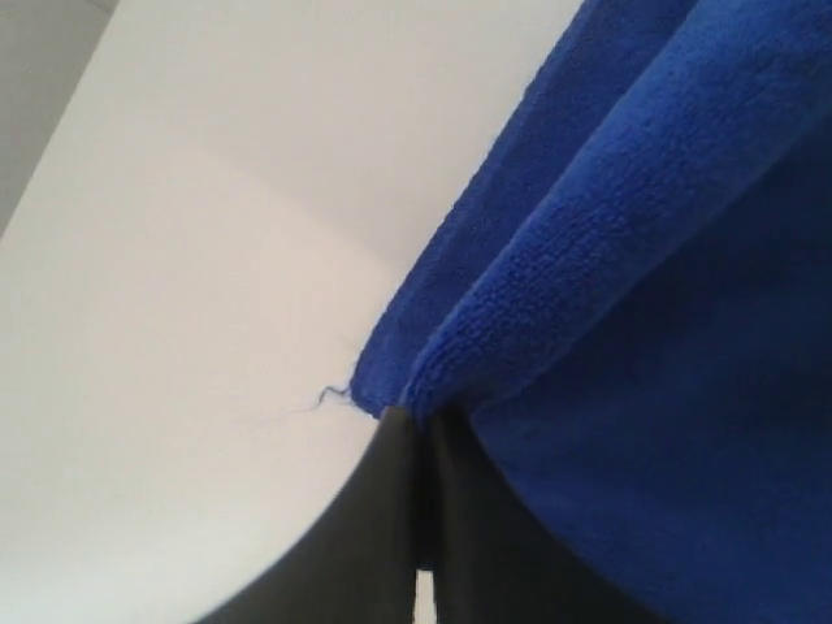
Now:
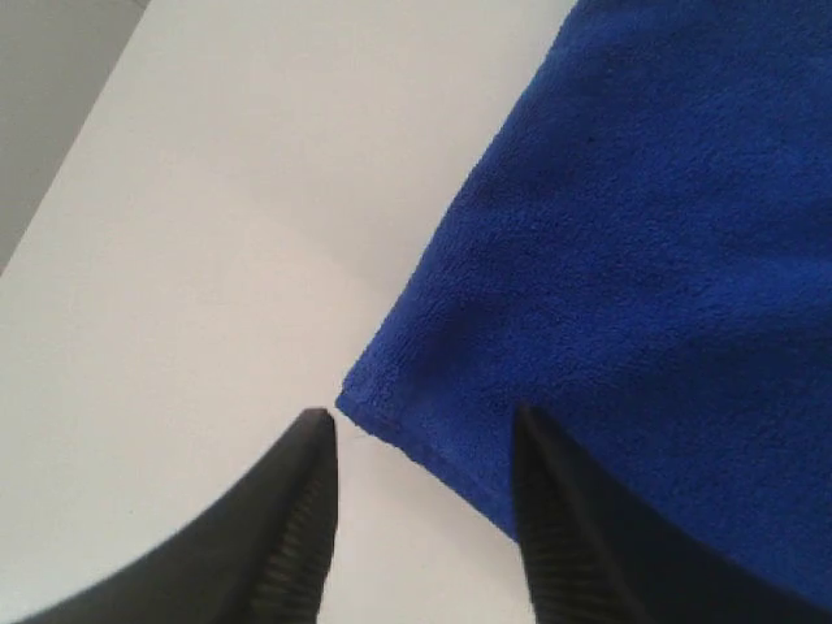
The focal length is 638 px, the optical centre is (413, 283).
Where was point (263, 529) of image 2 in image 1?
on the gripper
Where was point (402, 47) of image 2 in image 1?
[349, 58]
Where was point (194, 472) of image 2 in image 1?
[171, 457]
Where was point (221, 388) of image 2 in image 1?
[193, 378]
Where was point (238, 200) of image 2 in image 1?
[203, 203]
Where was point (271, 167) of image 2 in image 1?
[232, 170]
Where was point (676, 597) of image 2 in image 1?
on the gripper
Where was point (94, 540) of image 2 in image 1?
[79, 524]
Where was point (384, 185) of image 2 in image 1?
[337, 186]
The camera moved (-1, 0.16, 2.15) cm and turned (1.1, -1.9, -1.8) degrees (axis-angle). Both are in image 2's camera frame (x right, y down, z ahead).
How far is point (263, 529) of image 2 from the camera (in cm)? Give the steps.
In image 1: it moves with the camera, so can't triangulate
Depth by eye: about 7.6 cm
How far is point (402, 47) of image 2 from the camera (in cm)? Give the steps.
In image 1: (349, 58)
Lens distortion: small
With the camera's turn undone = (349, 58) rotated by (-1.1, 1.9, 1.8) degrees = (377, 71)
Disparity in x = 377 - 402 = -25 px
Pixels from centre = 377 - 413 = -36 px
Depth = (focal length * move right - pixels from centre * move ahead) / disparity = (638 * (-1) - (-36) * 2.15) / (-25) = (-638 - (-77.4)) / (-25) = -560.6 / (-25) = 22.4 cm
